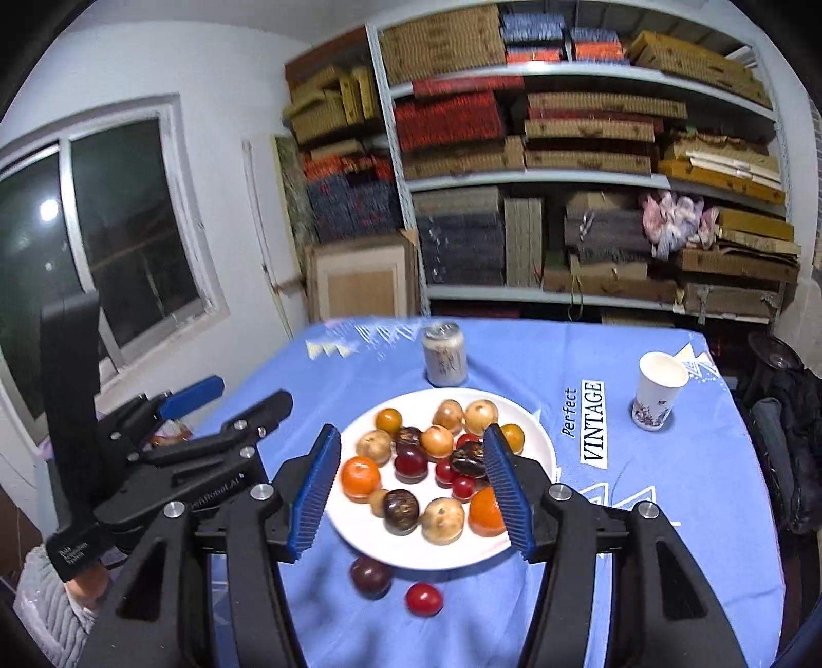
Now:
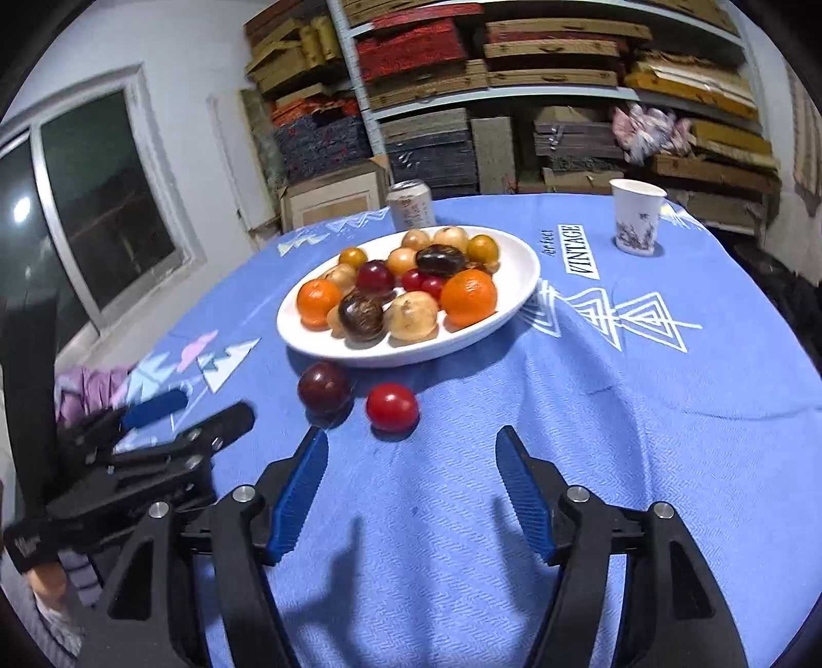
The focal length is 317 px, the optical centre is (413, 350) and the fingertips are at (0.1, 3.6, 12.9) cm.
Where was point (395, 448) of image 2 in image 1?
[423, 622]
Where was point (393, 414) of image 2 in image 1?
[424, 607]
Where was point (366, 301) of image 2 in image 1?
[405, 502]
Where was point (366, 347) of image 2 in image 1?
[402, 535]
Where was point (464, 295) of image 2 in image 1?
[487, 512]
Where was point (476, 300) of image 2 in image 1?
[496, 519]
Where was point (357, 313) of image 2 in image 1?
[398, 513]
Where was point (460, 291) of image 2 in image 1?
[485, 509]
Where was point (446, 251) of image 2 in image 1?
[478, 454]
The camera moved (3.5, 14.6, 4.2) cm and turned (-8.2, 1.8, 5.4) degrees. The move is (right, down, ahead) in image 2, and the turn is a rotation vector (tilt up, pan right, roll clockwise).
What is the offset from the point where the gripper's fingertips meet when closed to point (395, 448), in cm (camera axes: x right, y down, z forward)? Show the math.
Same point in image 1: (423, 622)
Lens distortion: too large to triangulate
Depth ≈ 19.0 cm
Right of the camera = (x - centre x) × depth / focal length = (395 - 413) × 19.0 / 317 = -1.1 cm
Down from the camera = (y - centre y) × depth / focal length = (448 - 350) × 19.0 / 317 = 5.9 cm
From the fingertips = (right, down, depth) - fingertips = (-1.1, 5.9, 19.0) - (0.1, 3.6, 12.9) = (-1.2, 2.3, 6.1) cm
Between the fingers? no
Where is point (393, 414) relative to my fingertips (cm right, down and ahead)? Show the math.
Same point in image 1: (424, 607)
Lens distortion: too large to triangulate
Depth ≈ 18.7 cm
Right of the camera = (x - centre x) × depth / focal length = (393 - 413) × 18.7 / 317 = -1.2 cm
Down from the camera = (y - centre y) × depth / focal length = (414 - 350) × 18.7 / 317 = 3.8 cm
From the fingertips = (right, down, depth) - fingertips = (-1.2, 3.8, 18.7) - (0.1, 3.6, 12.9) = (-1.3, 0.2, 5.8) cm
Between the fingers? no
